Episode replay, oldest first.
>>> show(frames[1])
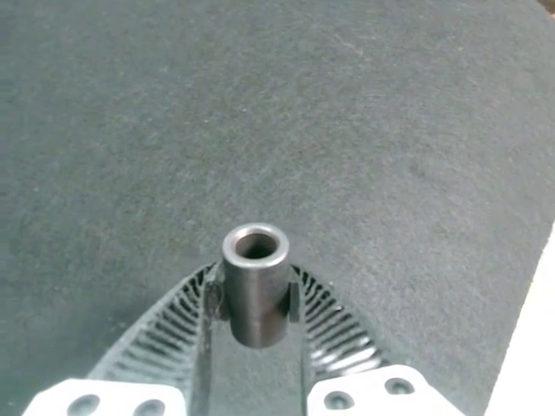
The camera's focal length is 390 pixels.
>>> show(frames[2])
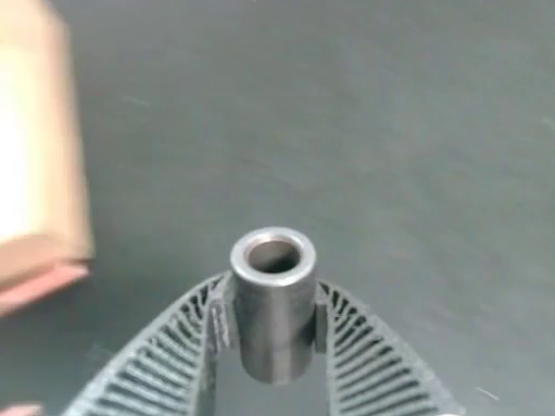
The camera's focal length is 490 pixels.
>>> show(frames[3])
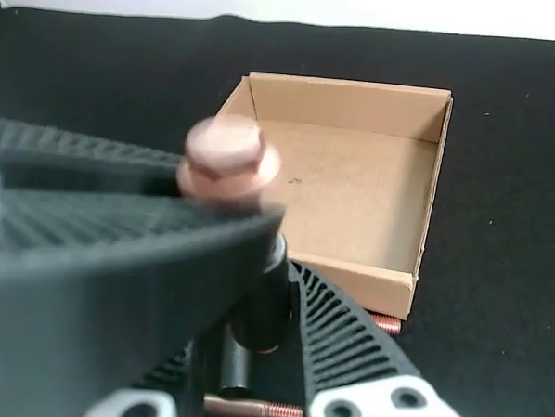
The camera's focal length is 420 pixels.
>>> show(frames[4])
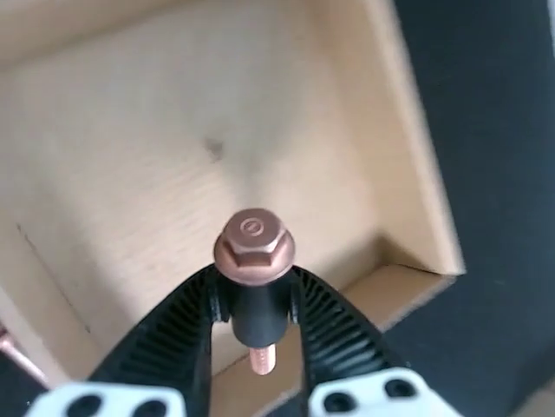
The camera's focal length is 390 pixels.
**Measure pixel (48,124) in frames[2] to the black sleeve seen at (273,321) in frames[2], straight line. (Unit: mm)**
around 197mm

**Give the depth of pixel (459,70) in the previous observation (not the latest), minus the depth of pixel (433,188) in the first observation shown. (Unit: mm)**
157mm

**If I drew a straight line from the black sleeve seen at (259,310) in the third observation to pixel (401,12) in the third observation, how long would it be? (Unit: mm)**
around 385mm

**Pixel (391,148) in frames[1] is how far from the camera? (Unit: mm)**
around 220mm

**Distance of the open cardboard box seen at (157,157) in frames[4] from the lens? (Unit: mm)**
around 169mm

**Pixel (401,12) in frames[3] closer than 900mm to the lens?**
yes

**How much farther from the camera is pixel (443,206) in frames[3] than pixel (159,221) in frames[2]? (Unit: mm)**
40mm

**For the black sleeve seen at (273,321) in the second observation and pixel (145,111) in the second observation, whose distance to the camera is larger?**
pixel (145,111) in the second observation

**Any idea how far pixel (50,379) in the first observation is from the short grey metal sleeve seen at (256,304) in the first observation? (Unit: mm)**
around 89mm

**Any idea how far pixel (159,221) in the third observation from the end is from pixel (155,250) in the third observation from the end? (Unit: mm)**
around 15mm

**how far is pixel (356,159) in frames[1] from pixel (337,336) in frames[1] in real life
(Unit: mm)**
around 134mm

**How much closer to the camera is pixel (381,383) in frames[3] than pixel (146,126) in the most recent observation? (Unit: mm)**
86mm

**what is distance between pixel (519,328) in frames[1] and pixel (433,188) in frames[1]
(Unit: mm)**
around 85mm

